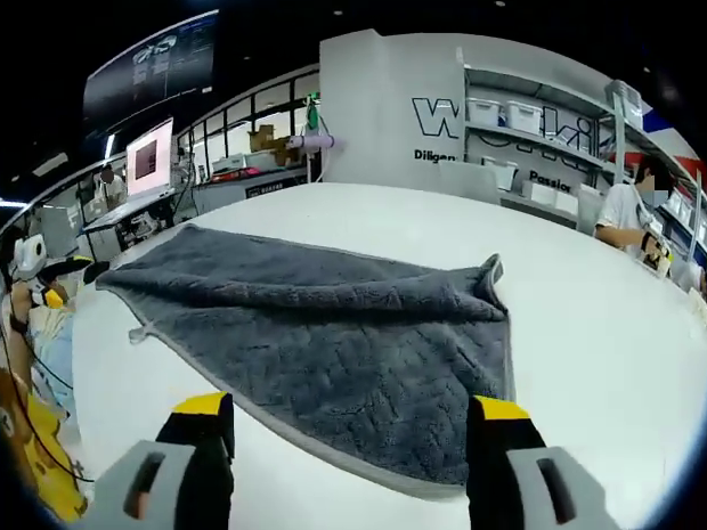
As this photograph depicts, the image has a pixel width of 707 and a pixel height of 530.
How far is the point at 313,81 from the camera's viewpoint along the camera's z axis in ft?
9.139

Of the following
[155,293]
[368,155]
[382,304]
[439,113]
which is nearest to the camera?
[382,304]

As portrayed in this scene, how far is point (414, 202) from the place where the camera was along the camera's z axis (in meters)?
0.753

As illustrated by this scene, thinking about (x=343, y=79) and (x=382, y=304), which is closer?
(x=382, y=304)

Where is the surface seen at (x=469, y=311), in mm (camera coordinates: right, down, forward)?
(115, 45, 216)

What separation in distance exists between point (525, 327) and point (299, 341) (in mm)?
241

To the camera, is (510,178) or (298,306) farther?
(510,178)

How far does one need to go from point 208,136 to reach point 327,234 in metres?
5.575

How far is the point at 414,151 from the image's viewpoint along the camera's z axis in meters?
2.332

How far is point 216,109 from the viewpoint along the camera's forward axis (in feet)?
12.053

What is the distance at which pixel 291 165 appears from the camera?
258.8 cm

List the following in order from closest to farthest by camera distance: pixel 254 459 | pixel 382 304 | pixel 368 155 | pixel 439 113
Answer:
1. pixel 254 459
2. pixel 382 304
3. pixel 439 113
4. pixel 368 155

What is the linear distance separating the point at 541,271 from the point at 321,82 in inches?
115.29

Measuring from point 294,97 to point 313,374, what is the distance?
404.9 centimetres

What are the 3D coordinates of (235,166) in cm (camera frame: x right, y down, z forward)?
(-136.3, -116.7, 240.5)

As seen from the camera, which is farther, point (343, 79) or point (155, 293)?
point (343, 79)

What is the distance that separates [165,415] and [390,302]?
0.223 m

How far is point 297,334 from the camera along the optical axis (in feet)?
0.660

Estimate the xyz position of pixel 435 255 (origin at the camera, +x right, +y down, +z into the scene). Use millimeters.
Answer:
(132, -16, 375)

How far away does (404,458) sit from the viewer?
0.348 feet

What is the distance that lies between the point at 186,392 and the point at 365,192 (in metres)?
0.884

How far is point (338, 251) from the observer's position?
360 mm

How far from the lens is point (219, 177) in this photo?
2.151m
